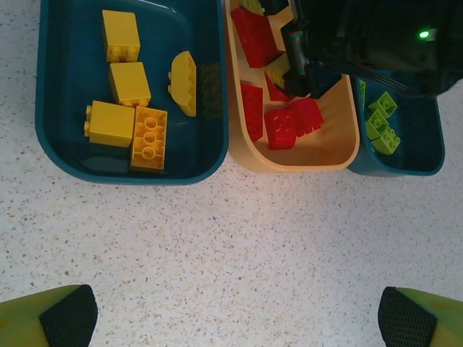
- How much does the wrist need to advance for the fingertips to be even with the red lego @ (253, 26)? Roughly is fine.
- 0.31 m.
- Tell me which way, left or right, the TCP should go for the yellow lego @ (182, 89).
- Easy: left.
- How far ahead of the fingertips, in the direction they point, is the yellow lego @ (182, 89)? Roughly is fine.
- 0.27 m forward.
- To center the red lego @ (253, 26) on the gripper's axis, what sideways and vertical motion is required? Roughly is fine.
- 0.02 m to the right and 0.08 m up, roughly.
